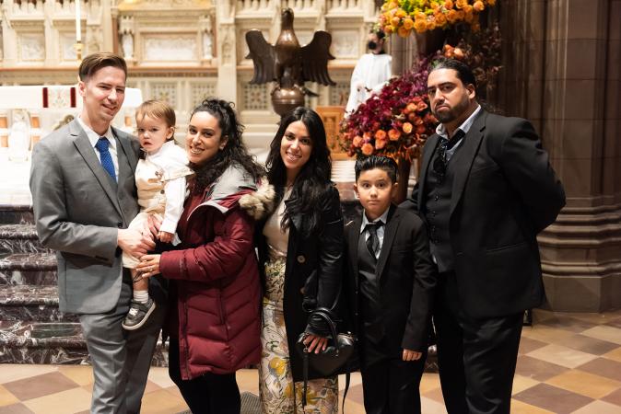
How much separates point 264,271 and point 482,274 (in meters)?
0.87

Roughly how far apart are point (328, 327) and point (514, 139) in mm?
979

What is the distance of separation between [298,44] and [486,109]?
4517mm

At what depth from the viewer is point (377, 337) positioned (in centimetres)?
274

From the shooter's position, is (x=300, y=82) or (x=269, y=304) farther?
(x=300, y=82)

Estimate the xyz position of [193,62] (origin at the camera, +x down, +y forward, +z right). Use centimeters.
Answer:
(-233, 1100, -189)

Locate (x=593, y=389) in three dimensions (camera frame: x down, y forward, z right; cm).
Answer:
(105, 393, 163)

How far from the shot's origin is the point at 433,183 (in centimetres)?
272

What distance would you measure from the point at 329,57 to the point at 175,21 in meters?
4.26

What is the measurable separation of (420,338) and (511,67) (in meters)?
3.47

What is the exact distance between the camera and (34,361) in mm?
4301

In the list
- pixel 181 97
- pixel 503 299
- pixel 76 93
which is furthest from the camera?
pixel 181 97

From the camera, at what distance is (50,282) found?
489cm

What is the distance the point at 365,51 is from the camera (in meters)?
10.6

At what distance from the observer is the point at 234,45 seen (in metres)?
10.7

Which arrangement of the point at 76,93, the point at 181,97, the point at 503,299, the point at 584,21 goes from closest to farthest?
the point at 503,299
the point at 584,21
the point at 76,93
the point at 181,97

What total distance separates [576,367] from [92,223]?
315 cm

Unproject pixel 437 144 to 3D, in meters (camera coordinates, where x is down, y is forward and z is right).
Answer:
(-0.25, 2.77, 0.51)

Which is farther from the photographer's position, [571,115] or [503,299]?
[571,115]

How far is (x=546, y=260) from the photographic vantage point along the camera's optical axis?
17.9 ft

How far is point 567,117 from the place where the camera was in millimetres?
5289

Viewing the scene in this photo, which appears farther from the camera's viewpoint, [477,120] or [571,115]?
[571,115]

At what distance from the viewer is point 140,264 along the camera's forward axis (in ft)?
8.48
